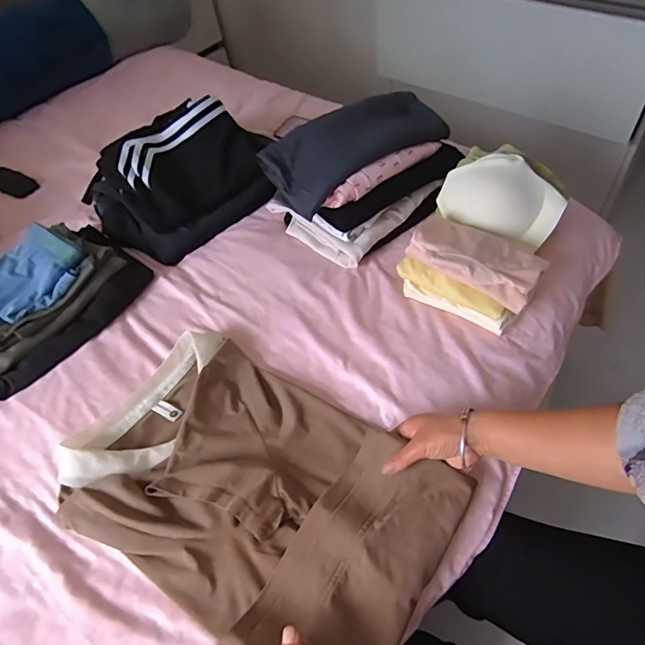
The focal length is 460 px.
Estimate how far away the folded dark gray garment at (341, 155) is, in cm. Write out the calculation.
Edges: (278, 196), (428, 106)
Physical size: about 29.0 cm
Size in the image = sqrt((428 - 278)^2 + (196 - 106)^2) = 175 px
Depth = focal length * physical size / size in the image = 460 * 29.0 / 175 = 76.2 cm
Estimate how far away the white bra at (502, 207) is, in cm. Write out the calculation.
Edges: (447, 174), (562, 215)
Physical size: about 19.6 cm
Size in the image = sqrt((562 - 447)^2 + (215 - 174)^2) = 122 px
Depth = focal length * physical size / size in the image = 460 * 19.6 / 122 = 73.9 cm
